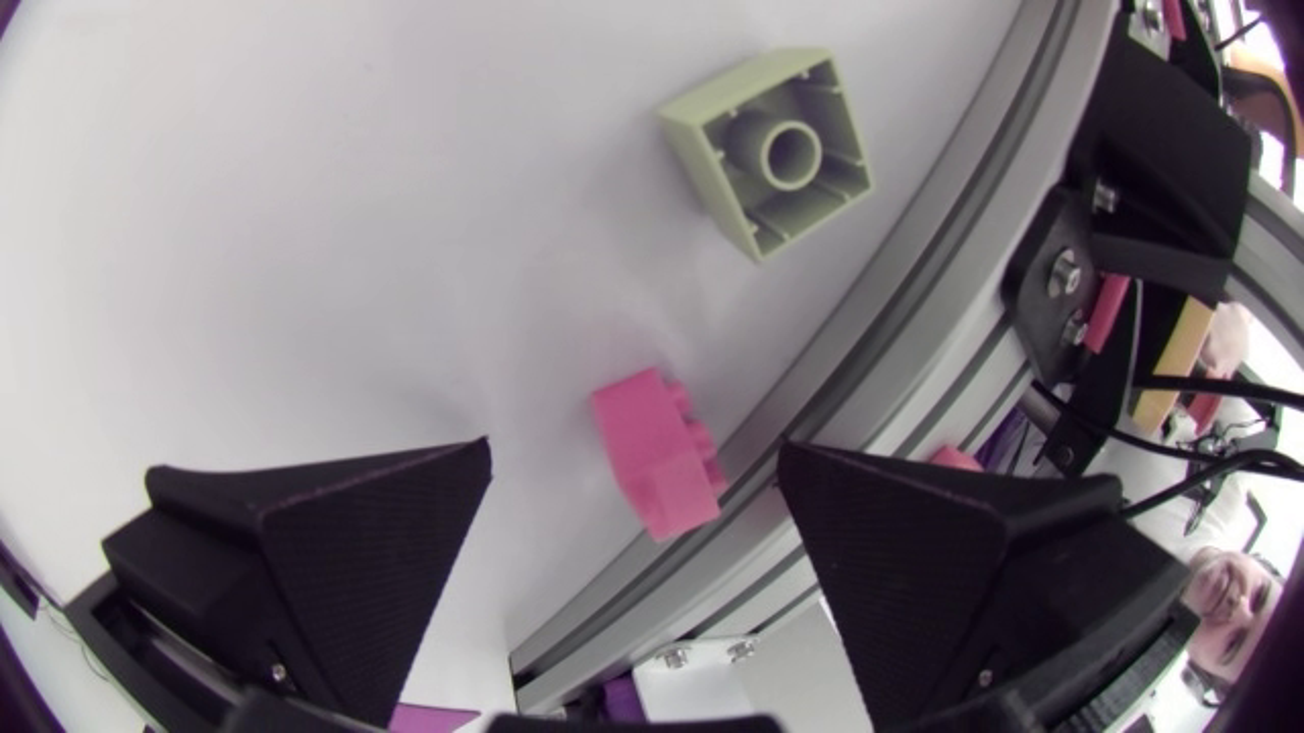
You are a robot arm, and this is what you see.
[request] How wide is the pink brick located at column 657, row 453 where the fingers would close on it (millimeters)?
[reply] 24 millimeters
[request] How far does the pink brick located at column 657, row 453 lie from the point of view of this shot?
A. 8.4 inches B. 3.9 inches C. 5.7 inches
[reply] B.
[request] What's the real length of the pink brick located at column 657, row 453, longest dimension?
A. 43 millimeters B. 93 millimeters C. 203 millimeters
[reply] A.
